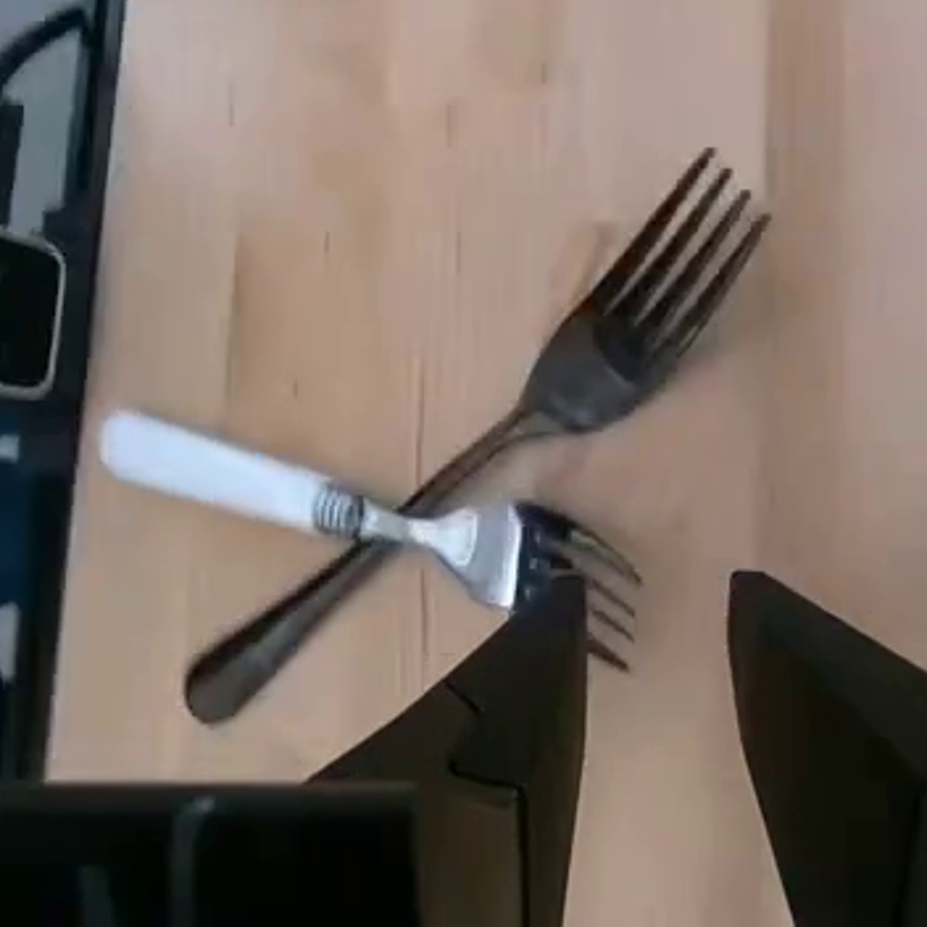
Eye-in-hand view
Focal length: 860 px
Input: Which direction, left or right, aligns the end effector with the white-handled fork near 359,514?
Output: left
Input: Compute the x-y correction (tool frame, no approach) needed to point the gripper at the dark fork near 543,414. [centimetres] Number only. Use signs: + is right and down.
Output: [-1.9, -0.2]
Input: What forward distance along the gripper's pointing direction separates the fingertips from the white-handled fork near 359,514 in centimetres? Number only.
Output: 7.4
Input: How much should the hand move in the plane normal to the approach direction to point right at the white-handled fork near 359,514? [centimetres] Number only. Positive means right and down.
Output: [-5.9, 2.2]
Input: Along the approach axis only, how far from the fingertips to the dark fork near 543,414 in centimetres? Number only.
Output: 7.0
